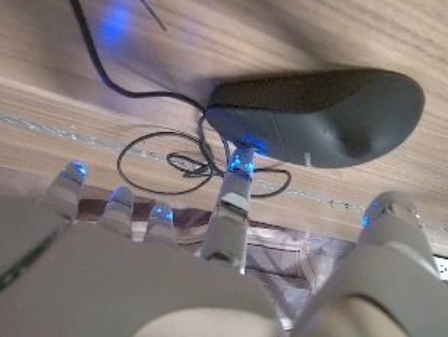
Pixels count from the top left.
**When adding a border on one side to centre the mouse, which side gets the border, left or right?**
right

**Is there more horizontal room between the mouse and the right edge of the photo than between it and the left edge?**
no

